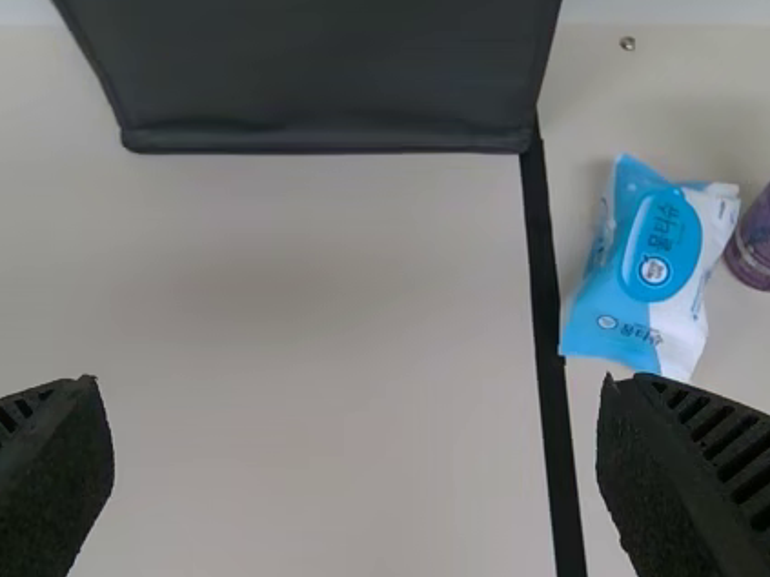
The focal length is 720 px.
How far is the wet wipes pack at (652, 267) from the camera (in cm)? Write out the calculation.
True size ≈ 11.7 cm
Edges: (626, 364), (676, 184)
Apparent size = sqrt((676 - 626)^2 + (364 - 184)^2) = 187 px
Depth = focal length * true size / apparent size = 720 * 11.7 / 187 = 45.0 cm
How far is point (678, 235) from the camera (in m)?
0.431
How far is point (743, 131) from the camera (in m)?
0.537
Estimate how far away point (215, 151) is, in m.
0.517
